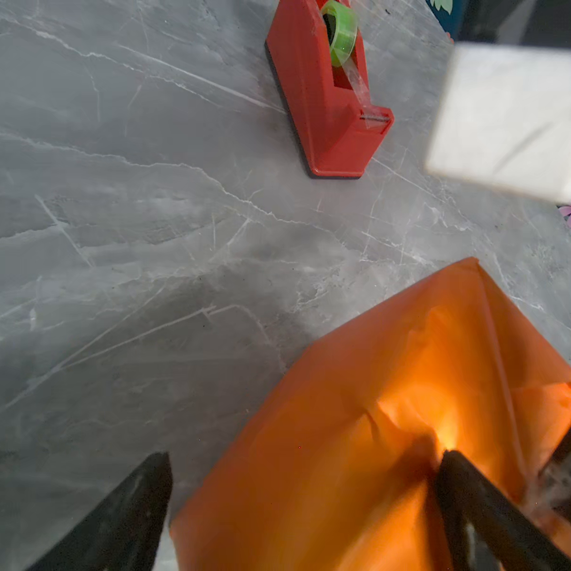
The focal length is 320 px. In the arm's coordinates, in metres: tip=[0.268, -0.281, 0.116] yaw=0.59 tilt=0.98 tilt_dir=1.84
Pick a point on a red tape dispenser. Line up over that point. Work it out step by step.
Red tape dispenser: pixel (313, 42)
Where the gripper would land: (310, 466)
Offset right in the image ~ 0.019 m
Offset up in the image ~ 0.265 m
Image right, in the arm's axes = (cos(yaw), sin(yaw)) = (cos(0.59), sin(0.59)) = (0.831, 0.556)
Image up, in the arm's axes = (-sin(yaw), cos(yaw)) = (-0.556, 0.831)
Move = offset right * image right + offset up * image up = 0.019 * (0.831, 0.556) + 0.265 * (-0.556, 0.831) = (-0.132, 0.231) m
Goal = tip + move = (0.268, -0.281) + (-0.132, 0.231) = (0.136, -0.050) m
Distance to move = sqrt((-0.132)**2 + 0.231**2) = 0.266 m
Lined up to begin with (within 0.02 m)? 0.266 >= 0.02, so no
